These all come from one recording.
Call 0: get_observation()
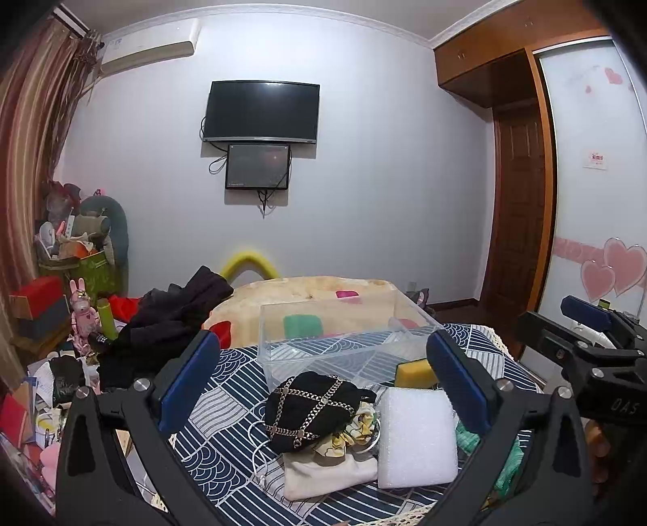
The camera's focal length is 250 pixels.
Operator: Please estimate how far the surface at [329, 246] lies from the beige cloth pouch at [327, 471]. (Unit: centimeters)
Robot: 157.9 cm
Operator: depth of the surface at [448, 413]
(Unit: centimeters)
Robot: 20.6 cm
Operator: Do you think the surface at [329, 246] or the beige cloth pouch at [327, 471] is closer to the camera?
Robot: The beige cloth pouch at [327, 471]
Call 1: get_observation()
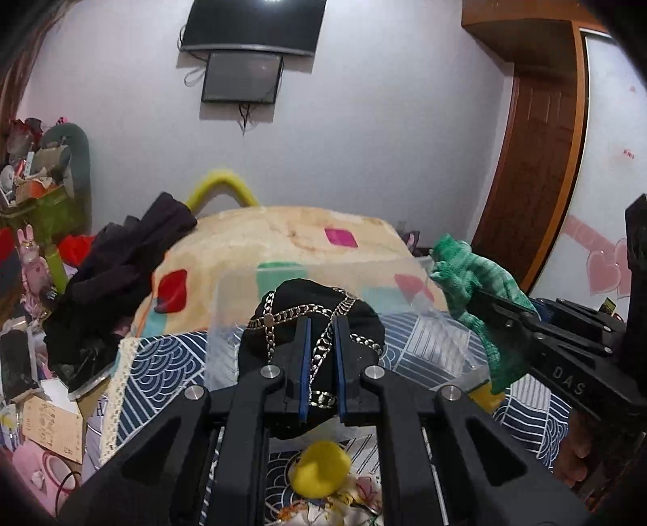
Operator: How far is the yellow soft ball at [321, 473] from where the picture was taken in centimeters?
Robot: 11.7 cm
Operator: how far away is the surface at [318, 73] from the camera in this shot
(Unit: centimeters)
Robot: 110.4 cm
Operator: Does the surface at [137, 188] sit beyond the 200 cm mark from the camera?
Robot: No
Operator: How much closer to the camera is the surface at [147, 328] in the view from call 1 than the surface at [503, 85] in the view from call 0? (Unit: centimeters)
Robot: 85.8 cm
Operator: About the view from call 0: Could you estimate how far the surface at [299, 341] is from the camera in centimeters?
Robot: 43.0 cm
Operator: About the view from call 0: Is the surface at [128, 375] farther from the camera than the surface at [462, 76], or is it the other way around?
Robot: The surface at [462, 76]
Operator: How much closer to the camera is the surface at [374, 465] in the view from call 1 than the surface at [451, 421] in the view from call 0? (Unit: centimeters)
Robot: 4.7 cm
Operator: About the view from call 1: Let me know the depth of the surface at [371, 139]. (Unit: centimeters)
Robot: 141.4 cm
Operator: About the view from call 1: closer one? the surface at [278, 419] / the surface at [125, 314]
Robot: The surface at [278, 419]
